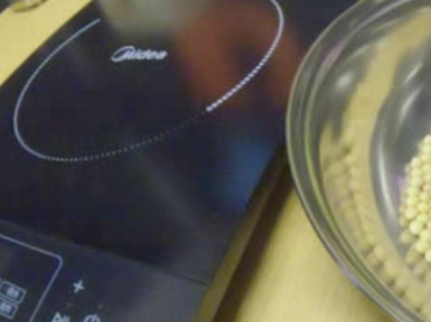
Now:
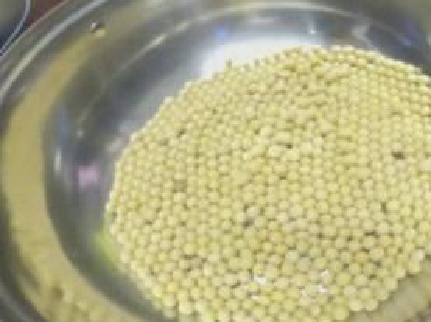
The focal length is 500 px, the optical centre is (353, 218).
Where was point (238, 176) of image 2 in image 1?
out of view
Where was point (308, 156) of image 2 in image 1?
out of view
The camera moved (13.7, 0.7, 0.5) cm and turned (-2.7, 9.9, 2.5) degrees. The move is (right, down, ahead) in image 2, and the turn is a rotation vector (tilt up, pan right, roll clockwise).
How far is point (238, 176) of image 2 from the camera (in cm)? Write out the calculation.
Same point in image 1: out of view, so can't triangulate
Estimated depth ≈ 24.4 cm
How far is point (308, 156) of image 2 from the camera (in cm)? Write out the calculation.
Same point in image 1: out of view, so can't triangulate
Estimated depth ≈ 24.9 cm
